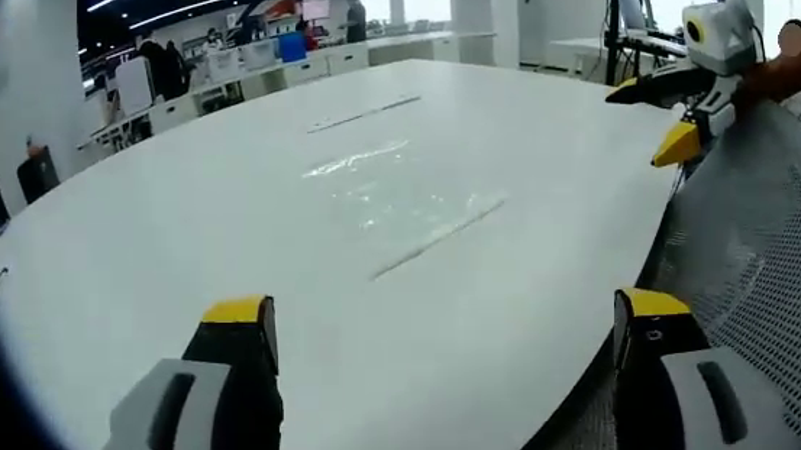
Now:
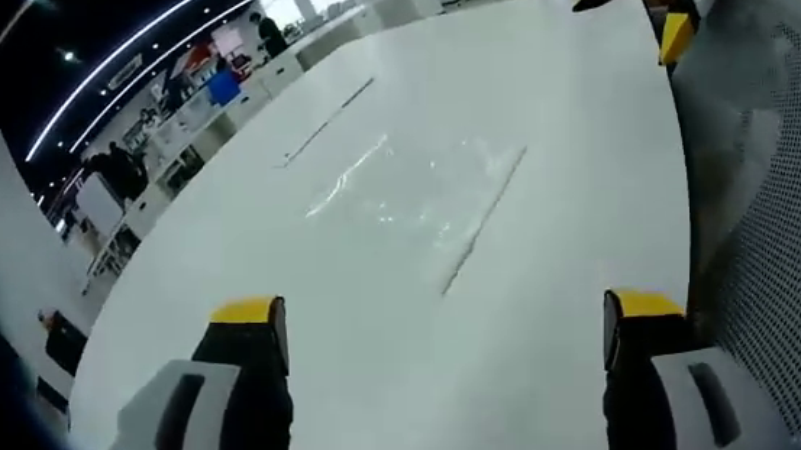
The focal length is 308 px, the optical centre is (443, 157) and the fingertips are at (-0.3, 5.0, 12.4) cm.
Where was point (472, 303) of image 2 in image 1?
[393, 295]
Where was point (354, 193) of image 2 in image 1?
[351, 175]
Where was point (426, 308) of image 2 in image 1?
[354, 283]
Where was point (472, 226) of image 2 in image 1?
[429, 238]
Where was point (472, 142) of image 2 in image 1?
[469, 178]
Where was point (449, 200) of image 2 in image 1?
[423, 211]
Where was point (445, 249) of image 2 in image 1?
[395, 246]
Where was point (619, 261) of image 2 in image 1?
[538, 315]
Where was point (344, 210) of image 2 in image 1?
[334, 186]
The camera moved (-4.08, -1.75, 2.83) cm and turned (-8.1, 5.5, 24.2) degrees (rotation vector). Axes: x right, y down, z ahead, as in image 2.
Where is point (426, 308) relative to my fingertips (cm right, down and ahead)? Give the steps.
In image 1: (354, 283)
Lens distortion: small
Without the rotation = (354, 283) rotated by (8.1, -5.5, -24.2) degrees = (377, 268)
Disparity in x = 377 - 426 = -49 px
Pixels from centre = 377 - 443 = -66 px
Depth = (focal length * move right - pixels from centre * move ahead) / disparity = (308 * (-4.08) - (-66) * 2.83) / (-49) = (-1256.64 - (-186.78)) / (-49) = -1069.86 / (-49) = 21.8 cm
Right of the camera ~ -1.3 cm
Down from the camera ~ 11.8 cm
From the fingertips = (right, down, depth) - fingertips = (-1.3, 11.8, 21.8) - (-0.3, 5.0, 12.4) = (-1.0, 6.8, 9.4) cm
Between the fingers? no
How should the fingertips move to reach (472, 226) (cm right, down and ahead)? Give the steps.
In image 1: (429, 238)
Lens distortion: small
Without the rotation = (429, 238) rotated by (8.1, -5.5, -24.2) degrees = (426, 199)
Disparity in x = 426 - 472 = -46 px
Pixels from centre = 426 - 443 = -17 px
Depth = (focal length * move right - pixels from centre * move ahead) / disparity = (308 * (-4.08) - (-17) * 2.83) / (-46) = (-1256.64 - (-48.11)) / (-46) = -1208.53 / (-46) = 26.3 cm
Right of the camera ~ 2.6 cm
Down from the camera ~ 6.1 cm
From the fingertips = (right, down, depth) - fingertips = (2.6, 6.1, 26.3) - (-0.3, 5.0, 12.4) = (2.9, 1.1, 13.9) cm
Between the fingers? no
